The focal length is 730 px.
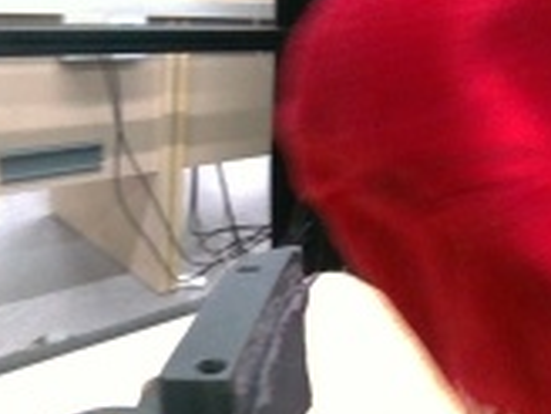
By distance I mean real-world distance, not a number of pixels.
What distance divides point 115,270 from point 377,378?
56.75 inches

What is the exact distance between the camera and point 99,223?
2009mm

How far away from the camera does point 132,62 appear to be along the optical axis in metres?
1.60

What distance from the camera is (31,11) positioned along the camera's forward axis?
1.45 metres

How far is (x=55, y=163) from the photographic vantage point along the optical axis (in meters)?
1.58

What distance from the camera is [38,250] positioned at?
2006mm

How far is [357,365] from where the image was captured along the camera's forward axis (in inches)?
23.39

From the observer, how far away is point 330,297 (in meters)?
0.70

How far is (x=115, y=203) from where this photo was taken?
1.88 m

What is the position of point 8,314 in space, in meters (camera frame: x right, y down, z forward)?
(-0.579, 0.243, 1.717)

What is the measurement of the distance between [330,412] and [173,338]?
0.504 ft

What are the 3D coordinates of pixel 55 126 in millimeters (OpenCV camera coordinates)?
(-426, -156, 1556)

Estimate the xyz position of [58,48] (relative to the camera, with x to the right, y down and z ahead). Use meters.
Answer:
(-0.313, -0.232, 1.172)

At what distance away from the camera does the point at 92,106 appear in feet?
5.21
